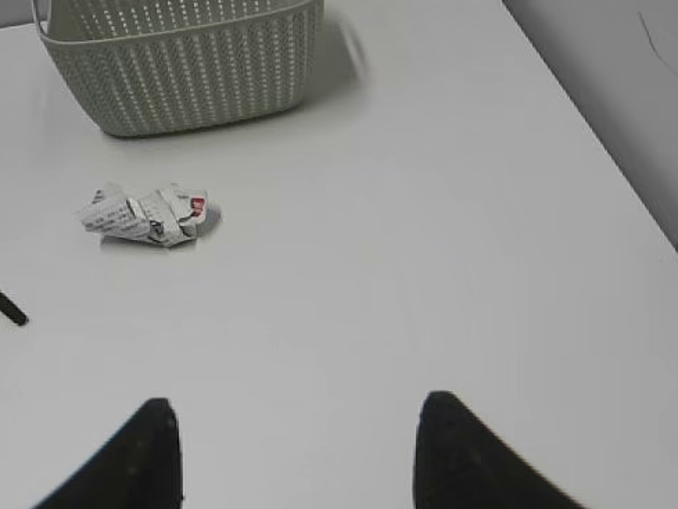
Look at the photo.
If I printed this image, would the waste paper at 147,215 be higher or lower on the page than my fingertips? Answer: In the image, the waste paper at 147,215 appears higher than the fingertips.
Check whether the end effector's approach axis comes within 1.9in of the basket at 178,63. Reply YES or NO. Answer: NO.
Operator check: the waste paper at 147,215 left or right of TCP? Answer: Left!
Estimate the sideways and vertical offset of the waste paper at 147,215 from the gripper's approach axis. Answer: Go 91mm to the left and 53mm down.
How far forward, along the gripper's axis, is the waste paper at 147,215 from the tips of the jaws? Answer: 323mm from the fingertips.
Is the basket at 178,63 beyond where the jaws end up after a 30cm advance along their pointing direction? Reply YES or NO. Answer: YES.
